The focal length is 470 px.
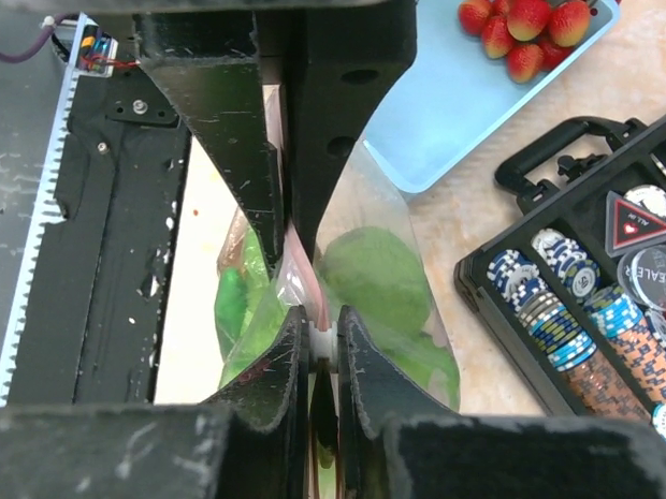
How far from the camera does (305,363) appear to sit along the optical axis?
0.10 m

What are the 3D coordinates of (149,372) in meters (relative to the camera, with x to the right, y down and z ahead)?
(-0.161, 0.109, 0.410)

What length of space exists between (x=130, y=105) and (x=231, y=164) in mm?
394

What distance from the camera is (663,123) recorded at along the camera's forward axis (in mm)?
450

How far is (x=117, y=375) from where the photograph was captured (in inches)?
15.98

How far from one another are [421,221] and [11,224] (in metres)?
0.38

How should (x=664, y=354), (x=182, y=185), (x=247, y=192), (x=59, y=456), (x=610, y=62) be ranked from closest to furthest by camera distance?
(x=59, y=456), (x=247, y=192), (x=664, y=354), (x=182, y=185), (x=610, y=62)

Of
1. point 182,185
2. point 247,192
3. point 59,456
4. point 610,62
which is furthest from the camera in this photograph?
point 610,62

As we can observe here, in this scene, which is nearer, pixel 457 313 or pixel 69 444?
pixel 69 444

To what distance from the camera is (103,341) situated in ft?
1.35

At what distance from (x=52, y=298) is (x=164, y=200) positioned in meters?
0.13

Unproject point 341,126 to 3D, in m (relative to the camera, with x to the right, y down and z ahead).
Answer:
(0.002, -0.030, 0.112)

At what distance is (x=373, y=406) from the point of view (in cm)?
7.5

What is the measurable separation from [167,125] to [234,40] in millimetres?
416

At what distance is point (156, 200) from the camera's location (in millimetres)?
446

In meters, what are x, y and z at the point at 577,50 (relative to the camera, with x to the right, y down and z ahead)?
(0.226, -0.184, 0.423)

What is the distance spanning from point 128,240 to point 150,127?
0.12m

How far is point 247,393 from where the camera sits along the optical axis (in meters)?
0.08

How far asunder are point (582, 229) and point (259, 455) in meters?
0.44

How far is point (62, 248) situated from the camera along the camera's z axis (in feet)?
1.39

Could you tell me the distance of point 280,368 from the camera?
95 millimetres

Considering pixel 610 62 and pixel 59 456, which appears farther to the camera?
pixel 610 62

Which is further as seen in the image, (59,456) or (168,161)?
(168,161)
